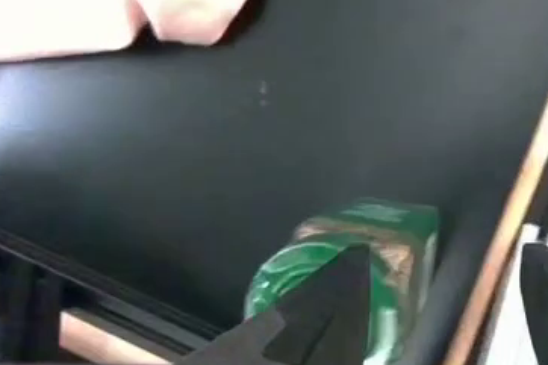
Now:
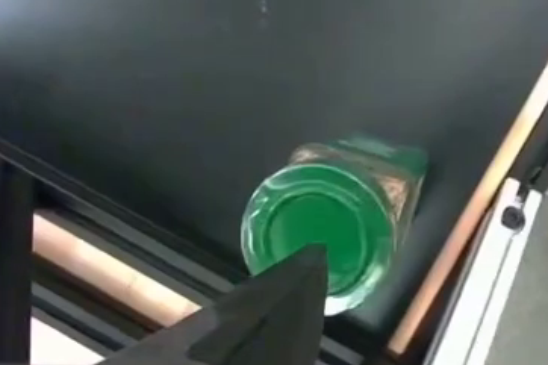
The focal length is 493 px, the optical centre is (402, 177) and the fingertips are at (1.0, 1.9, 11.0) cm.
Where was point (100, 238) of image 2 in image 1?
[126, 330]
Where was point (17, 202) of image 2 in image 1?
[45, 303]
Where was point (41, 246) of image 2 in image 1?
[69, 343]
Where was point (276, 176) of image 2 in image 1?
[275, 258]
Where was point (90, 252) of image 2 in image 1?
[117, 345]
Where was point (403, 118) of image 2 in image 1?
[409, 177]
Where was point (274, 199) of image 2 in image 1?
[276, 281]
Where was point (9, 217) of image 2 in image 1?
[39, 318]
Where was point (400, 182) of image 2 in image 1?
[405, 247]
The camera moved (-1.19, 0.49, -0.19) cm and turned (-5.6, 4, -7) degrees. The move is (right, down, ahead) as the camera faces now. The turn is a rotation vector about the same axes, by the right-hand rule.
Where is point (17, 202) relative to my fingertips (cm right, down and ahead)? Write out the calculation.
Match in image 1: (45, 303)
Lens distortion: small
With the camera's turn undone = (45, 303) rotated by (5.6, -4, 7) degrees = (-14, 211)
Disparity in x = -14 - 17 = -31 px
Pixels from centre = -14 - 402 = -416 px
Depth = (focal length * move right - pixels from centre * move ahead) / disparity = (493 * (-1.19) - (-416) * (-0.19)) / (-31) = (-586.67 - 79.04) / (-31) = -665.71 / (-31) = 21.5 cm
Right of the camera ~ -17.0 cm
Down from the camera ~ 1.1 cm
Offset = (right, down, depth) - fingertips = (-17.0, 1.1, 21.5) - (1.0, 1.9, 11.0) = (-18.0, -0.8, 10.5) cm
Is that point where the fingertips would close? no
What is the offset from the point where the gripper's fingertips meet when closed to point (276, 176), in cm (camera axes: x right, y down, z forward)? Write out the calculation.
Match in image 1: (275, 258)
Lens distortion: small
With the camera's turn undone = (275, 258) rotated by (5.6, -4, 7) degrees = (233, 192)
Disparity in x = 233 - 276 = -43 px
Pixels from centre = 233 - 402 = -169 px
Depth = (focal length * move right - pixels from centre * move ahead) / disparity = (493 * (-1.19) - (-169) * (-0.19)) / (-43) = (-586.67 - 32.11) / (-43) = -618.78 / (-43) = 14.4 cm
Right of the camera = (x - centre x) * depth / focal length = (276 - 402) * 14.4 / 493 = -3.7 cm
Down from the camera = (y - centre y) * depth / focal length = (176 - 177) * 14.4 / 493 = 0.0 cm
Offset = (right, down, depth) - fingertips = (-3.7, 0.0, 14.4) - (1.0, 1.9, 11.0) = (-4.7, -1.9, 3.4) cm
Is that point where the fingertips would close? no
